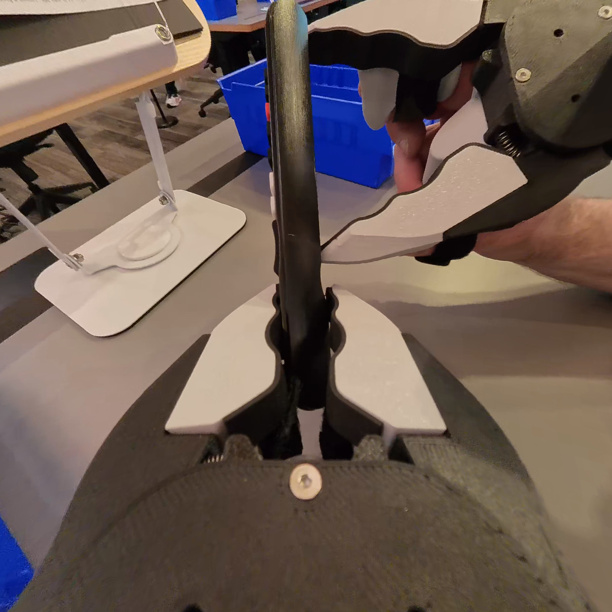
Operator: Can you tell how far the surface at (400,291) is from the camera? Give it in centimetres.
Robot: around 26.2 cm
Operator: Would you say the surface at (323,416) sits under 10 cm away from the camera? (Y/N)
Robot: N
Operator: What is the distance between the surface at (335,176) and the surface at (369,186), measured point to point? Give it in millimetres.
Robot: around 58 mm
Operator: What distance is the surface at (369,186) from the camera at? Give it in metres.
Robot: around 0.373 m
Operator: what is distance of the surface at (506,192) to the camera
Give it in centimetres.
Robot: around 10.7 cm
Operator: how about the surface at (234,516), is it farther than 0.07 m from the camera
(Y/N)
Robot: N
